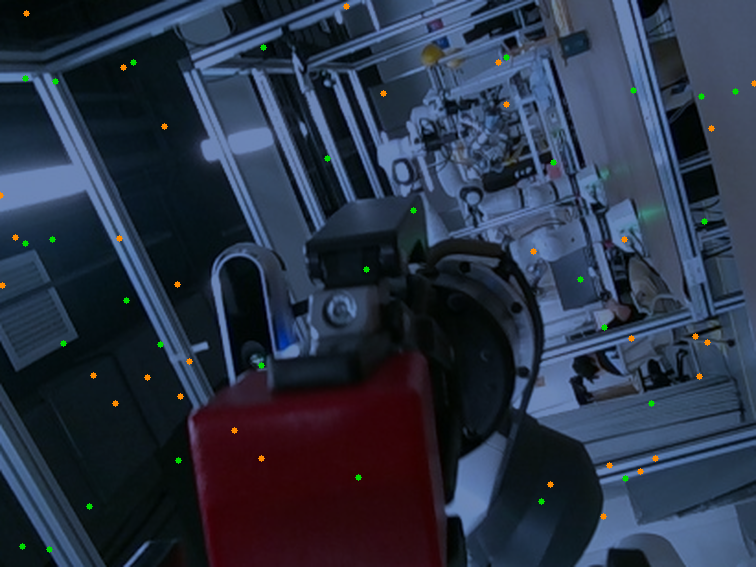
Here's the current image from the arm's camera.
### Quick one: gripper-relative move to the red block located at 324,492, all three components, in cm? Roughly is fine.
left: 1, then up: 4, then back: 5

